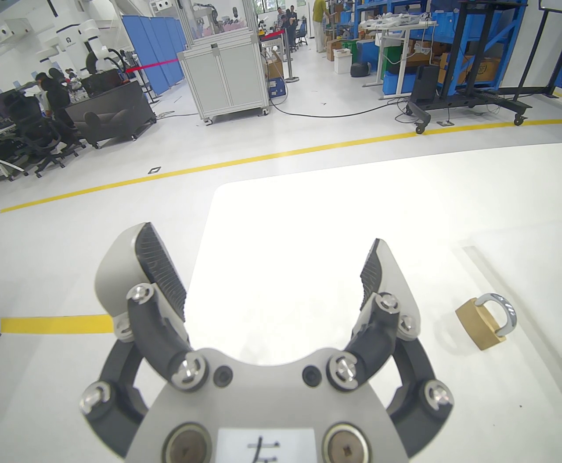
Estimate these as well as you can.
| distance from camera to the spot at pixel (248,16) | 7 ft |
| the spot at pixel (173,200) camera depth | 6 ft |
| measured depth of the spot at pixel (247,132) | 8 ft |
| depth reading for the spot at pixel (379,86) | 10 ft |
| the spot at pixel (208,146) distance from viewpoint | 8 ft |
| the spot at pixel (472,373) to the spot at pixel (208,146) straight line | 9 ft |
